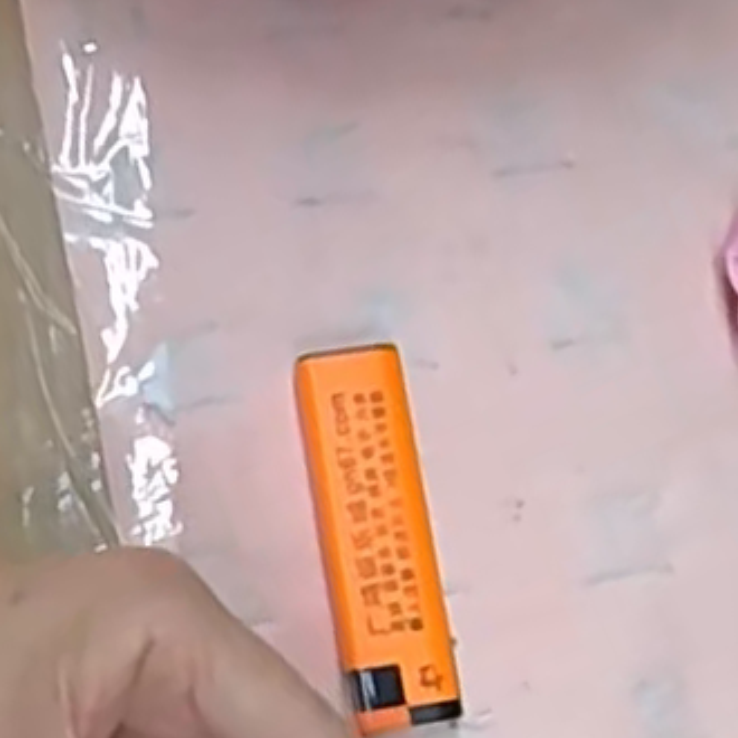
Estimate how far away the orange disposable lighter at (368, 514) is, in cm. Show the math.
Edges: (343, 350), (410, 728)
Physical size ≈ 8.1 cm
Size in pixels = √((410 − 343)² + (728 − 350)²) = 384 px
Focal length ≈ 1370 px
Distance from the camera = focal length × physical size / size in pixels = 1370 × 8.1 / 384 = 28.9 cm
